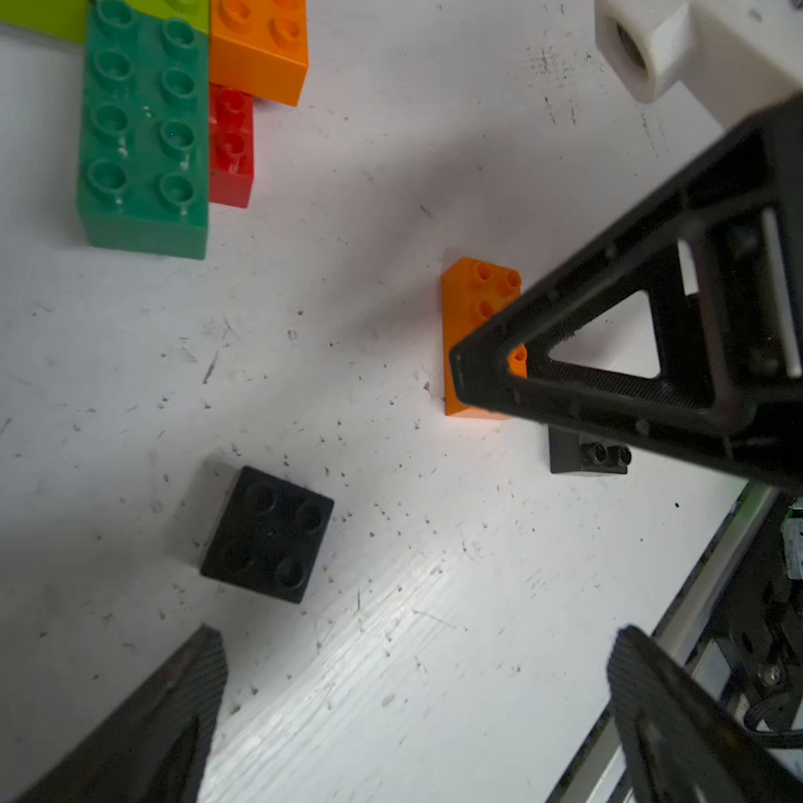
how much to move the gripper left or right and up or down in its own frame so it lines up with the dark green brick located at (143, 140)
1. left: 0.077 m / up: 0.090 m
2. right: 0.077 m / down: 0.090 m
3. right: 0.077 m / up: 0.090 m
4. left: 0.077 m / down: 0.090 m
1.
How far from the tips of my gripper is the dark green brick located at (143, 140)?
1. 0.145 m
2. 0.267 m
1.
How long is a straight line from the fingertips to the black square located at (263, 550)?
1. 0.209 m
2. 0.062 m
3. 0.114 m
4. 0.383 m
2.
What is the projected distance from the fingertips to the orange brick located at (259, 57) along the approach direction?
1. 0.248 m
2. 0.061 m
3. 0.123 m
3.
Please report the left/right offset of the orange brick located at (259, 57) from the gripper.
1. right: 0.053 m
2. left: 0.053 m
2.
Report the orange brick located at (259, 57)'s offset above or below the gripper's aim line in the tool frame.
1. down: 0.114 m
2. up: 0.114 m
2.
